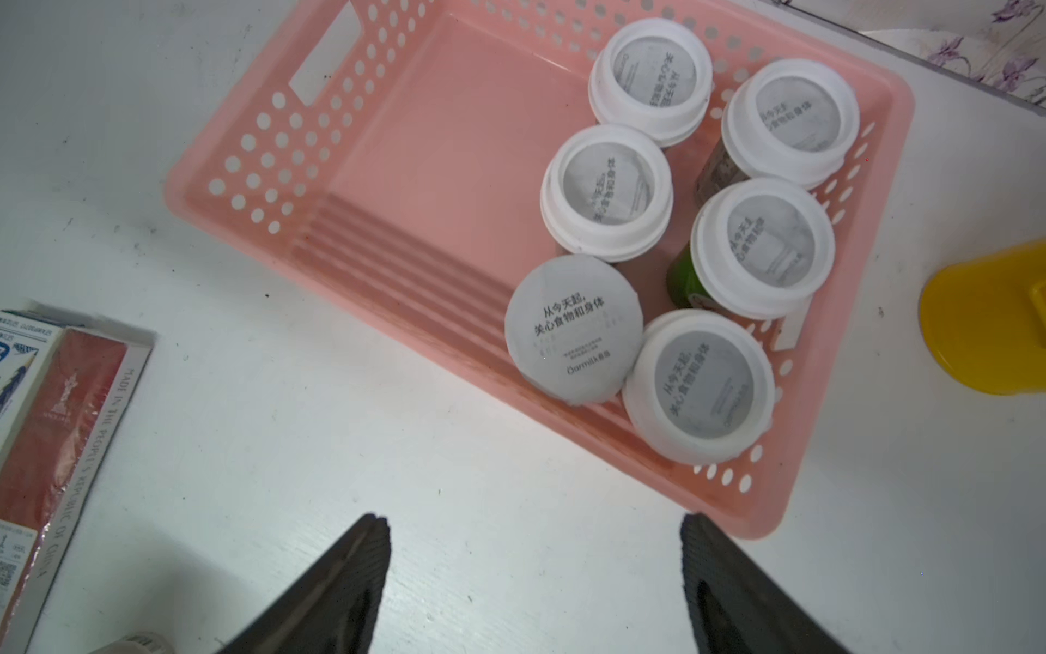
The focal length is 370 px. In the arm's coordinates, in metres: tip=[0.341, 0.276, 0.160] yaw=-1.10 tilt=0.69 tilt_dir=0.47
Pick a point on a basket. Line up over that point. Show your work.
Basket: at (376, 187)
Spot straight below the gripper: (525, 461)
Offset right in the picture ~ -0.117 m
Offset up in the picture ~ 0.186 m
Picture right, in the arm's axes = (cos(yaw), sin(yaw)) = (cos(-1.10), sin(-1.10)) = (0.454, -0.891)
Picture up, in the arm's axes = (-sin(yaw), cos(yaw)) = (0.891, 0.454)
Move = offset right * picture right + offset up * picture up = -0.117 * (0.454, -0.891) + 0.186 * (0.891, 0.454) = (0.113, 0.189) m
Target = tip + move = (0.341, 0.276) + (0.113, 0.189) = (0.454, 0.465) m
Length of the move = sqrt(0.113**2 + 0.189**2) = 0.220 m
Already lined up (within 0.02 m)? 0.220 >= 0.02, so no
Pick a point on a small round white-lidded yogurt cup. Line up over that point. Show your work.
Small round white-lidded yogurt cup: at (651, 71)
Spot straight below the gripper: (525, 461)
Offset right in the picture ~ 0.072 m
Offset up in the picture ~ 0.214 m
Picture right, in the arm's axes = (cos(yaw), sin(yaw)) = (cos(-1.10), sin(-1.10)) = (0.454, -0.891)
Picture up, in the arm's axes = (-sin(yaw), cos(yaw)) = (0.891, 0.454)
Move = offset right * picture right + offset up * picture up = 0.072 * (0.454, -0.891) + 0.214 * (0.891, 0.454) = (0.223, 0.033) m
Target = tip + move = (0.341, 0.276) + (0.223, 0.033) = (0.564, 0.309) m
Length of the move = sqrt(0.223**2 + 0.033**2) = 0.225 m
Already lined up (within 0.02 m)? 0.225 >= 0.02, so no
